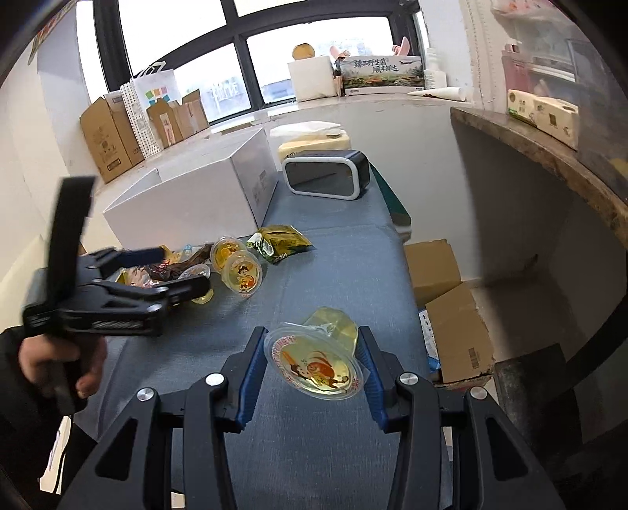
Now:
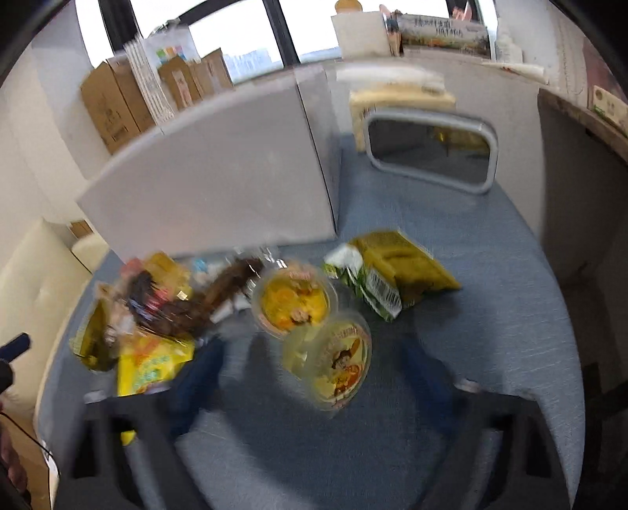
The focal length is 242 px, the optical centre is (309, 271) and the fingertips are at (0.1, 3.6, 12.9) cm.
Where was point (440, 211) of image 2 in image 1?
[323, 213]
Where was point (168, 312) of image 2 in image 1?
[170, 269]
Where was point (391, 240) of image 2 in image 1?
[279, 227]
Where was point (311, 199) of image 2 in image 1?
[243, 211]
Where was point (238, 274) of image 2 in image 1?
[206, 250]
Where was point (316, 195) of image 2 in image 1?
[244, 209]
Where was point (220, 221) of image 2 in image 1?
[197, 225]
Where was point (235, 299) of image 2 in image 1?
[205, 261]
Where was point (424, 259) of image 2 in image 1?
[293, 234]
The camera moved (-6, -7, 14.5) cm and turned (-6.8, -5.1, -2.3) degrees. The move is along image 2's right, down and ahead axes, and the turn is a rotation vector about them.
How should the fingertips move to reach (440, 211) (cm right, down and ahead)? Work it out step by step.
In image 1: (323, 213)
Lens distortion: too large to triangulate
Depth by eye ~ 17.8 cm
Right of the camera ~ 11.0 cm
Down from the camera ~ -5.0 cm
From the fingertips = (right, down, depth) - fingertips = (11.0, -5.0, 17.8) - (0.1, 3.6, 12.9) = (10.9, -8.6, 4.9) cm
Between the fingers? no
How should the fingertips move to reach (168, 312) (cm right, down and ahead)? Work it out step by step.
In image 1: (170, 269)
Lens distortion: too large to triangulate
Depth by eye ~ 14.0 cm
Right of the camera ~ -9.4 cm
Down from the camera ~ 2.7 cm
From the fingertips = (right, down, depth) - fingertips = (-9.4, 2.7, 14.0) - (0.1, 3.6, 12.9) = (-9.5, -0.9, 1.1) cm
Between the fingers? no
